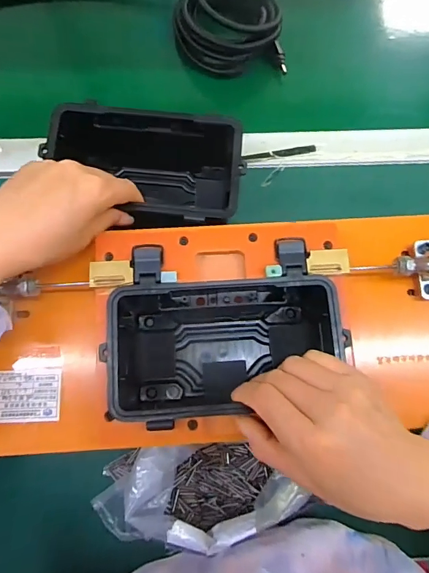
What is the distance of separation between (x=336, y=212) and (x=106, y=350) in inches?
11.91

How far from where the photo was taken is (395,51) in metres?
0.896

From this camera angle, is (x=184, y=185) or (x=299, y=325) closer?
(x=299, y=325)

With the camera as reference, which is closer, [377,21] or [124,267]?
[124,267]

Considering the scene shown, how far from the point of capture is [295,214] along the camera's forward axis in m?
0.459

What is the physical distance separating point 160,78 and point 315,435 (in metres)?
1.007

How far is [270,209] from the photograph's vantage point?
453mm

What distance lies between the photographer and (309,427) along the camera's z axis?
24.4cm

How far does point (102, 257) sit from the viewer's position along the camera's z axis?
321mm

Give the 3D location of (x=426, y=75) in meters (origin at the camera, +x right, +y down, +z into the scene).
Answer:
(0.456, -0.455, 0.870)

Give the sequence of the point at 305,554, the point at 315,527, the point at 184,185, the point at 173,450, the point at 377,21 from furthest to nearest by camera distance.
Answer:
1. the point at 377,21
2. the point at 184,185
3. the point at 173,450
4. the point at 315,527
5. the point at 305,554

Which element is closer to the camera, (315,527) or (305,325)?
(315,527)

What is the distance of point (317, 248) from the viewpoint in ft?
1.055

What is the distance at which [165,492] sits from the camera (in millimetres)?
350

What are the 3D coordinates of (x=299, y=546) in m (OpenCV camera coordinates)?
(0.063, 0.192, 0.298)

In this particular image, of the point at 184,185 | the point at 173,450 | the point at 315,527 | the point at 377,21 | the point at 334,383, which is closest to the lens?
the point at 334,383

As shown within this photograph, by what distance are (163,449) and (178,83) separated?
967 millimetres

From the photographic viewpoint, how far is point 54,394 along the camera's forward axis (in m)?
0.323

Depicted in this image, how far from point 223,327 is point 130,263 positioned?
114 mm

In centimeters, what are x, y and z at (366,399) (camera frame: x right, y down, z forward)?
(9.7, 7.2, 25.7)

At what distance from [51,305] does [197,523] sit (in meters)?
0.234

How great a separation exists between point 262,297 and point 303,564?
0.193 m

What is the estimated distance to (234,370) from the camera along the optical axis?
36.9 cm
